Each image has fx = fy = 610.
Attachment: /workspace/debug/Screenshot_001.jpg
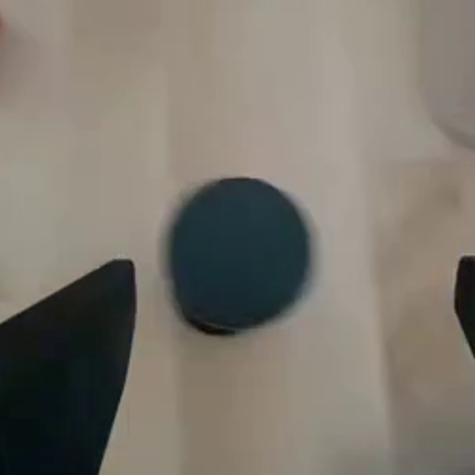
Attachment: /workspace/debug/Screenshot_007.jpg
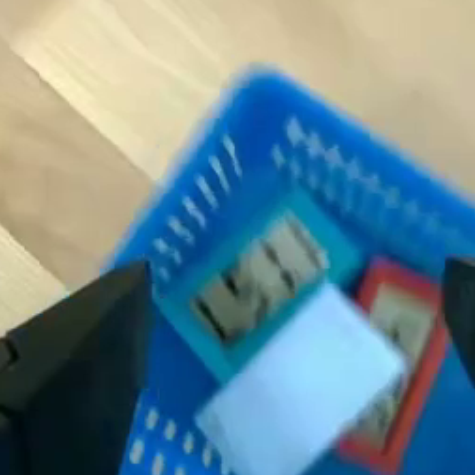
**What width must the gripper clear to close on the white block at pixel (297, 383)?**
My estimate is 34 mm.

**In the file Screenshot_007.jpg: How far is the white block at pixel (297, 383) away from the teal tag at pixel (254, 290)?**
34 mm or so.

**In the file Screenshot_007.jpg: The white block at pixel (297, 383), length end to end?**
62 mm, roughly.

